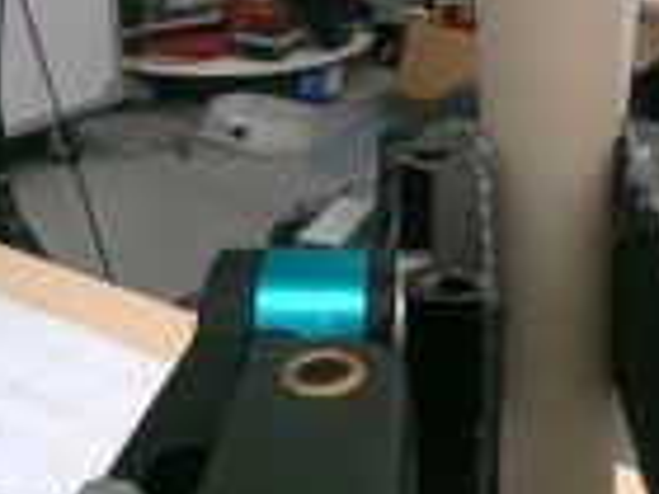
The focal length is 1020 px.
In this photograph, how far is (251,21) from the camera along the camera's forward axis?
10.319 feet

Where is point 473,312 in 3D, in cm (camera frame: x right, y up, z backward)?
(1.1, -0.5, -8.0)

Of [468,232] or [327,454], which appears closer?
[327,454]

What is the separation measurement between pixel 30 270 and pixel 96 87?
91.08 inches

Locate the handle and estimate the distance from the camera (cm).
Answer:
[562,148], 9.9 cm

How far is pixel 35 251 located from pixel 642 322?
5.792 feet

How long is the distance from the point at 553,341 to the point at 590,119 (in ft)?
0.082

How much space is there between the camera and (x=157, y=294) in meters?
2.069

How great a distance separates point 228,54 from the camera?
315.0cm

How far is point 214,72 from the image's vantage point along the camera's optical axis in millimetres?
3030

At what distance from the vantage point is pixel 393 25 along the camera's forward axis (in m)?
3.375

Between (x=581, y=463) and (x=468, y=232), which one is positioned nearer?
(x=468, y=232)

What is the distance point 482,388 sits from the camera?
8.2 cm

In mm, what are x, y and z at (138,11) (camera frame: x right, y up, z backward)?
(-597, 754, -3292)

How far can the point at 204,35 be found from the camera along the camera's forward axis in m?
3.198

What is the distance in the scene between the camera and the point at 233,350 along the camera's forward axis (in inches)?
3.43

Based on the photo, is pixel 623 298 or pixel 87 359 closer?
pixel 623 298

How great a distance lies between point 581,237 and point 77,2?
2.891m
